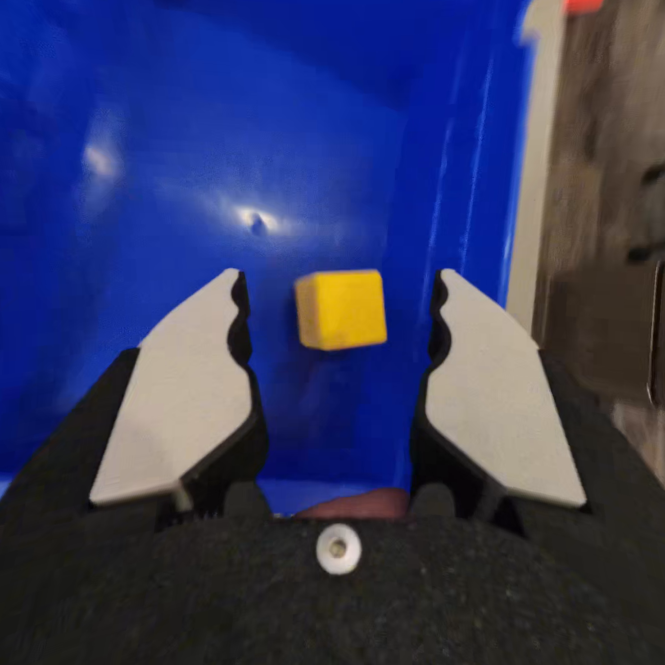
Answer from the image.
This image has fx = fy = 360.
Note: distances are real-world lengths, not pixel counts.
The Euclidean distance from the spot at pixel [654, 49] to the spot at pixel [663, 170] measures 0.634 m.
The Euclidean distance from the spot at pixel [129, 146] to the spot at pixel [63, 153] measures 0.037 m.
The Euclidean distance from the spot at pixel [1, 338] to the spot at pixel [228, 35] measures 0.206 m.
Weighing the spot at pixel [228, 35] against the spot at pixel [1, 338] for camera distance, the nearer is the spot at pixel [1, 338].
